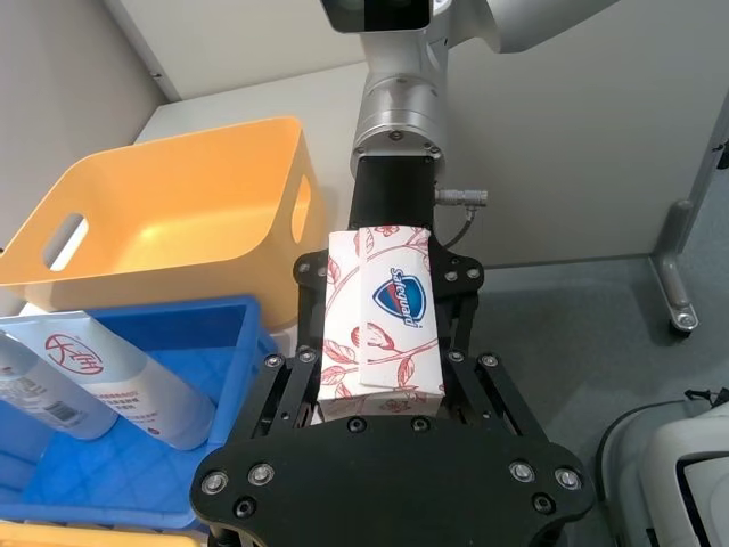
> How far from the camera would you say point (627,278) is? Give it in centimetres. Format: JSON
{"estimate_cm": 124.7}
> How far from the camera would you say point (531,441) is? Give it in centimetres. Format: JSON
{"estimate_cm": 11.4}
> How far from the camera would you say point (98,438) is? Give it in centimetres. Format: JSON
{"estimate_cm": 41.4}
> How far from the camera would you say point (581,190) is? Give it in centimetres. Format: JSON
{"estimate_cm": 100.1}
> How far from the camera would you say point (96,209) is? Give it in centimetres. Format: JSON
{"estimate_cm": 48.7}
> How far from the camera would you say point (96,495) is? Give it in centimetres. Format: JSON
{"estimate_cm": 37.9}
